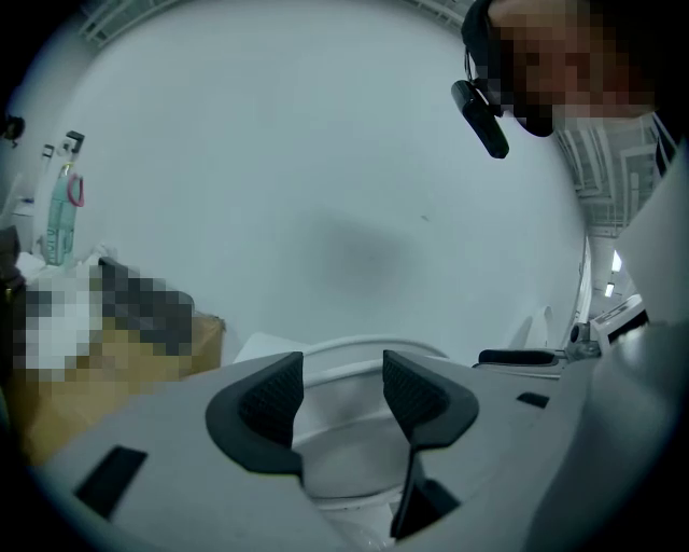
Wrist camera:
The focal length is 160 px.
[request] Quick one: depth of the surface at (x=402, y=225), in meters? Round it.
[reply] ~0.38 meters
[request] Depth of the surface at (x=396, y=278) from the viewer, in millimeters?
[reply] ~394 millimeters
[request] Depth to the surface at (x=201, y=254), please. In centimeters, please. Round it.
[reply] ~32 centimeters
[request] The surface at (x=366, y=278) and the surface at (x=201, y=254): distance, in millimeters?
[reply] ~402 millimeters
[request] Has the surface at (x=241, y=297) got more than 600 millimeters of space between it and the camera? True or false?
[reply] false
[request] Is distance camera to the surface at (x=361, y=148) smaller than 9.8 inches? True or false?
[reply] false
